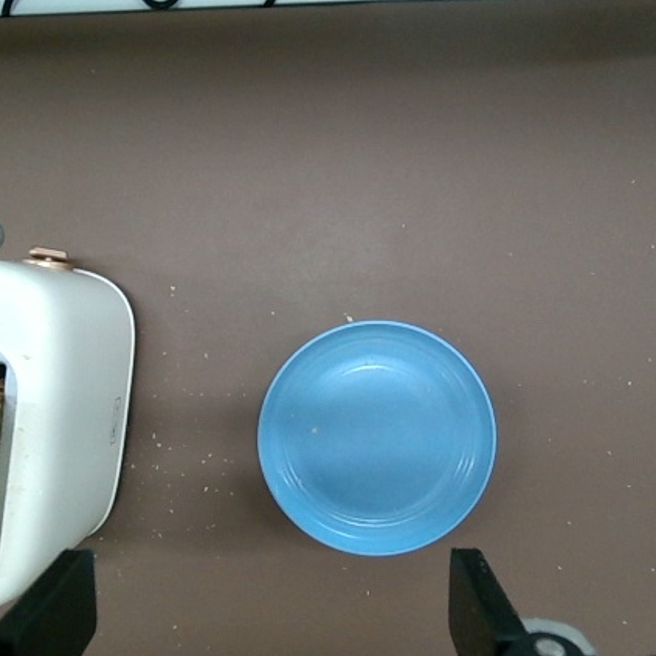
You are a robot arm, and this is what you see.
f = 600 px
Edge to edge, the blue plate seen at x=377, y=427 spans 198 mm.
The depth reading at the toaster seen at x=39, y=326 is 364 mm.
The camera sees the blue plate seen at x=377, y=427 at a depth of 519 mm.
